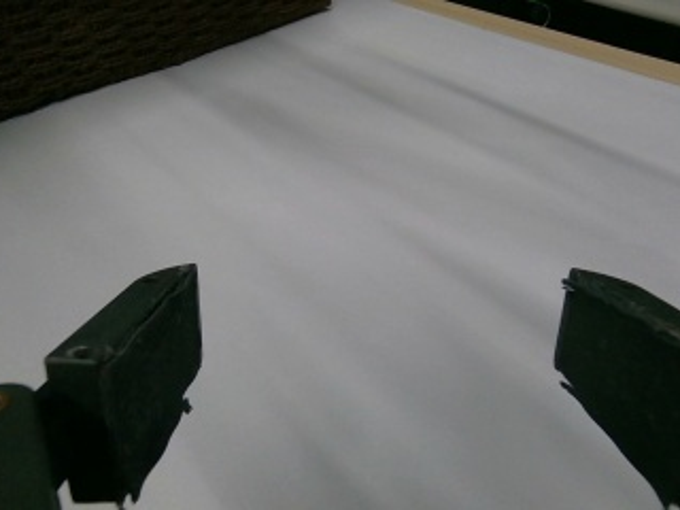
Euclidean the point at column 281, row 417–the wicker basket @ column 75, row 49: 33.0 cm
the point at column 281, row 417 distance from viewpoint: 18.1 cm
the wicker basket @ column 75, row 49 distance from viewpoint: 34.7 cm
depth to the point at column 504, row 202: 26.2 cm
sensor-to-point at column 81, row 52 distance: 35.1 cm
